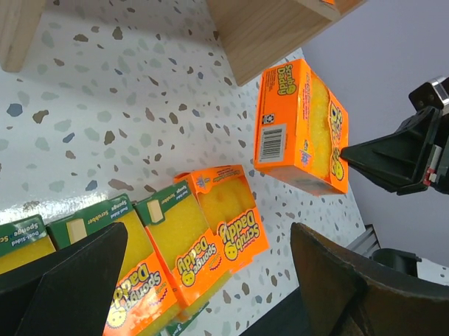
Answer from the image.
To slide the orange pack seen at (302, 123) horizontally in the image until it touches the sponge pack seen at (12, 245), which way does the orange pack seen at (302, 123) move, left or right?
a: left
b: right
Answer: a
For a grab at the centre of this view, which way would the grab be too far relative to the sponge pack seen at (12, 245), left or right?
a: left
b: right
Answer: b
